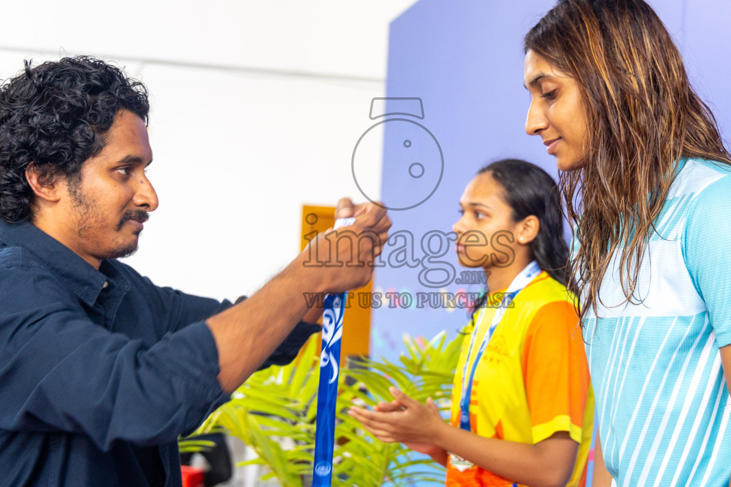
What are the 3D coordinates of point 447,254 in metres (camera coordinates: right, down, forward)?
(0.35, 0.05, 3.61)

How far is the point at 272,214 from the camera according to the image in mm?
6785

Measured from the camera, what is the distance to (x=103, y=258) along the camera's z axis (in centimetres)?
149

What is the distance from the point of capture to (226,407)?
2830 millimetres

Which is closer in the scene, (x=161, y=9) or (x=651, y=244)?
(x=651, y=244)

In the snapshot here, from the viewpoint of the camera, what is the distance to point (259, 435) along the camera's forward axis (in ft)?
8.86

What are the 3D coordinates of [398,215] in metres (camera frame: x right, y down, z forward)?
(0.17, -0.14, 4.37)

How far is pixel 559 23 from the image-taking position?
1.20 metres

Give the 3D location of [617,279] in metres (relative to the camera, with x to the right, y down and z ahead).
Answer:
(0.33, 0.05, 1.13)

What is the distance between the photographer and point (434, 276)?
3.90 metres

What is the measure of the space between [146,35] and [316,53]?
1288 millimetres

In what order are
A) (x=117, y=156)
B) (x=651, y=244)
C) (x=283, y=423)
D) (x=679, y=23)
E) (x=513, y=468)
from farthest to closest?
(x=283, y=423)
(x=679, y=23)
(x=513, y=468)
(x=117, y=156)
(x=651, y=244)

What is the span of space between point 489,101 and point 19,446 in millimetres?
2443

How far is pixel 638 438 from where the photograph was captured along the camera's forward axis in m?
1.06

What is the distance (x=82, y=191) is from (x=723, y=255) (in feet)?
3.15

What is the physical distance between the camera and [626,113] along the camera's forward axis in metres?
1.10

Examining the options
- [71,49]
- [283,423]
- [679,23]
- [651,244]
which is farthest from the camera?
[71,49]

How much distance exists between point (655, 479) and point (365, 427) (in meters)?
0.90

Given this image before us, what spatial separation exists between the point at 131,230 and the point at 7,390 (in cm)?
34

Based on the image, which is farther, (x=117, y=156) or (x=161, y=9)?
(x=161, y=9)

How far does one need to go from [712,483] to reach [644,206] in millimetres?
340

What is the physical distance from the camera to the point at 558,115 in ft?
3.90

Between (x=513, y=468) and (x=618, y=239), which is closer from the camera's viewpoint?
(x=618, y=239)
